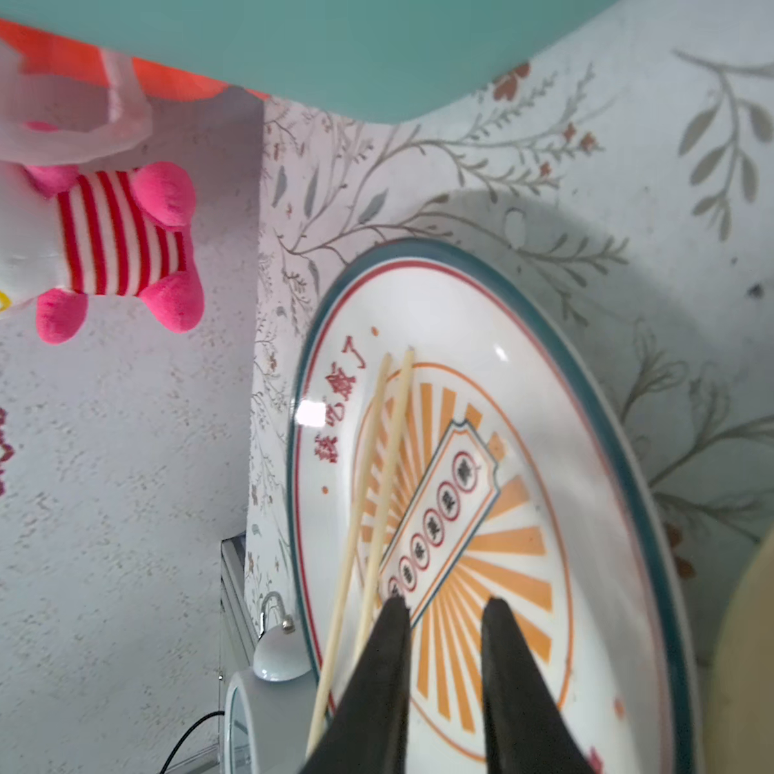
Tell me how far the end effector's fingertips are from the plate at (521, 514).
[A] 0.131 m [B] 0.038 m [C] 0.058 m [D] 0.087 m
B

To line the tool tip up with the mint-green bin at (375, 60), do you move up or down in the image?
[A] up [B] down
A

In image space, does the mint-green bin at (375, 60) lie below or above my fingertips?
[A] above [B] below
A

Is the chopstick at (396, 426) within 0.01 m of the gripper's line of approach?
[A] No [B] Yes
A

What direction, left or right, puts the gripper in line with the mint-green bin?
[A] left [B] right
A

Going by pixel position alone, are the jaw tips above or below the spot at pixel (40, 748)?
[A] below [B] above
B

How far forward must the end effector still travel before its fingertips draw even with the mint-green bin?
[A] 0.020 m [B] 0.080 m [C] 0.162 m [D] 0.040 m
B

